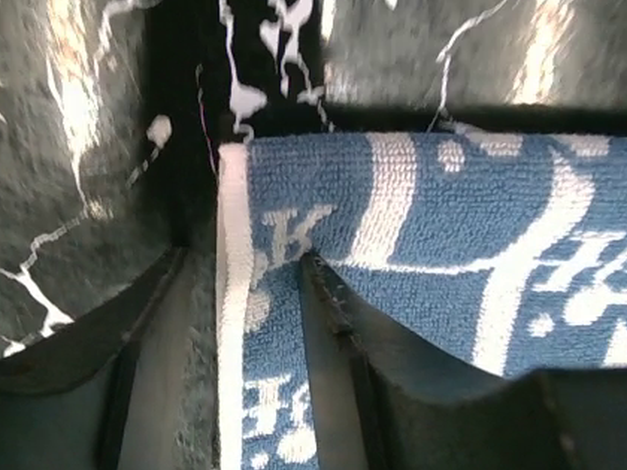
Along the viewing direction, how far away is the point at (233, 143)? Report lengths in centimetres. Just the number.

13.3

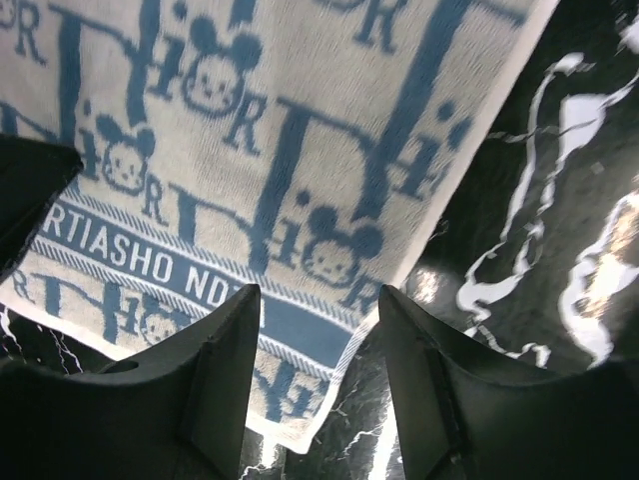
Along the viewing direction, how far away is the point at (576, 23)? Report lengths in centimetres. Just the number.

12.6

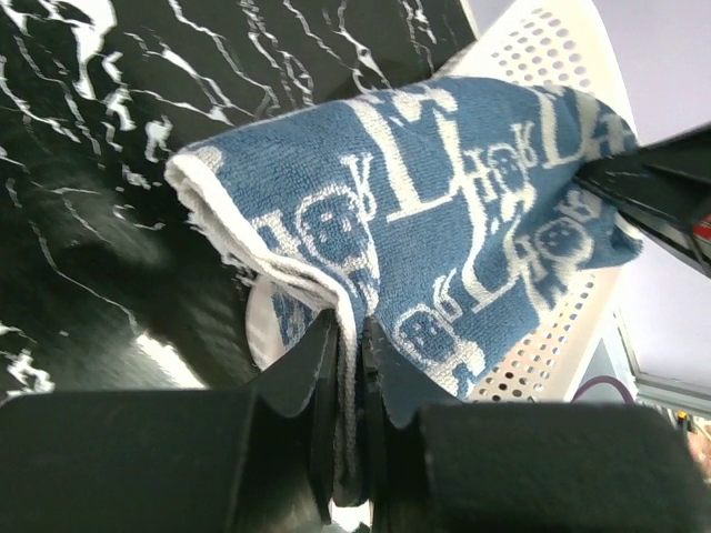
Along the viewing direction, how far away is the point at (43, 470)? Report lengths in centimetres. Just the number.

3.1

